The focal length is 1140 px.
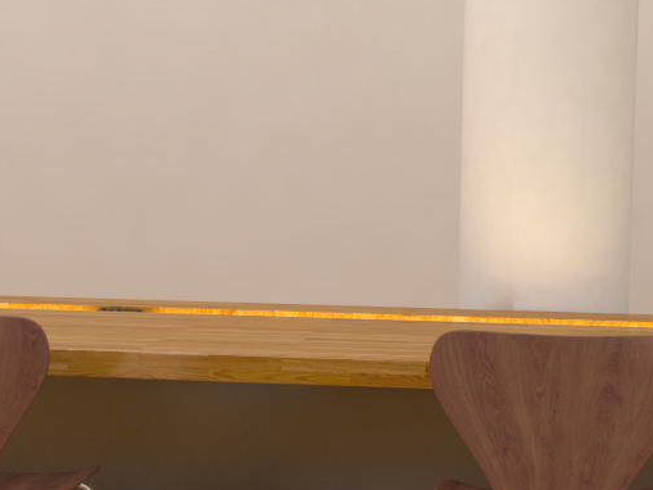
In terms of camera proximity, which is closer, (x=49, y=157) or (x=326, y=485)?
(x=326, y=485)

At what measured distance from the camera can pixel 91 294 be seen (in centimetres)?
464

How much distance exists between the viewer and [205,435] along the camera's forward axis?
2.71 meters

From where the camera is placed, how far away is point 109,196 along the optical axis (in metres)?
4.60

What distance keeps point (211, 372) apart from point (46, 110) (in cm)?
292

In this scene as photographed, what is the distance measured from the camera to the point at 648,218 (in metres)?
4.27

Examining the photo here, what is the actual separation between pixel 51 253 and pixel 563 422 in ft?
11.0

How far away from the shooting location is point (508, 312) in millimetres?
2573

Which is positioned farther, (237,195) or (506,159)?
(237,195)

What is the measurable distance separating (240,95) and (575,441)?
306cm

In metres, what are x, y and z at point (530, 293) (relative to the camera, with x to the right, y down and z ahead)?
(0.48, 0.11, 2.63)

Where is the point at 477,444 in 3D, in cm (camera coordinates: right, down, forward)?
(23, 30, 168)

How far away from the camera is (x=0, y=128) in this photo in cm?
466

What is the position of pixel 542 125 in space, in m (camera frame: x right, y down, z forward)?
(0.50, -0.28, 2.60)

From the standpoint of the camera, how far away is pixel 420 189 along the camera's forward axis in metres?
4.40

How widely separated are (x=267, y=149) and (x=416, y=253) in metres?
0.71

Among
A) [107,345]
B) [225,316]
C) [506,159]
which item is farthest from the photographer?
[506,159]

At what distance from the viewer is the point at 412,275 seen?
14.5 feet

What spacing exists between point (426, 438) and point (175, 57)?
7.81 ft

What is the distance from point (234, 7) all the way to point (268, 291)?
3.67 ft

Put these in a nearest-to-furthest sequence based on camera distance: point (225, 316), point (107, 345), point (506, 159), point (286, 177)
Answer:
point (107, 345)
point (225, 316)
point (506, 159)
point (286, 177)

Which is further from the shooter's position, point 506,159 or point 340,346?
point 506,159

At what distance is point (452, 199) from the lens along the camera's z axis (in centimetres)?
438
